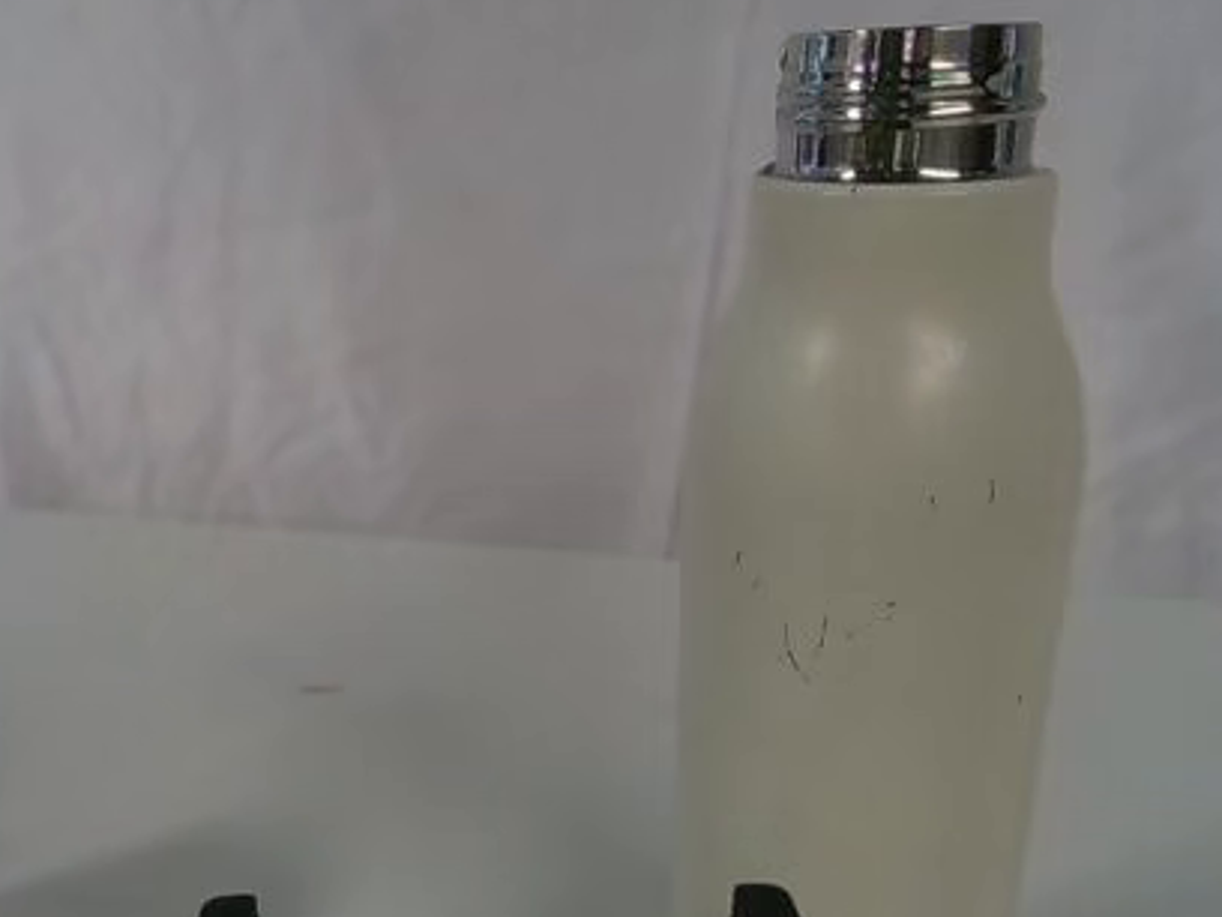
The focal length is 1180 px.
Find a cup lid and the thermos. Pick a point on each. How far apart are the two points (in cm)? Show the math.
Cup lid: at (915, 106), depth ~ 18.5 cm
Thermos: at (876, 621), depth ~ 19.8 cm
Gap in the image plane ~ 8.2 cm
Depth gap = 19.8 - 18.5 = 1.3 cm
Straight-line distance = sqrt(gap in the image plane**2 + depth gap**2) = sqrt(8.2**2 + 1.3**2) = 8.3 cm
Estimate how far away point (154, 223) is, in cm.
67.1
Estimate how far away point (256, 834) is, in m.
0.37
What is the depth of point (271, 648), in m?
0.50
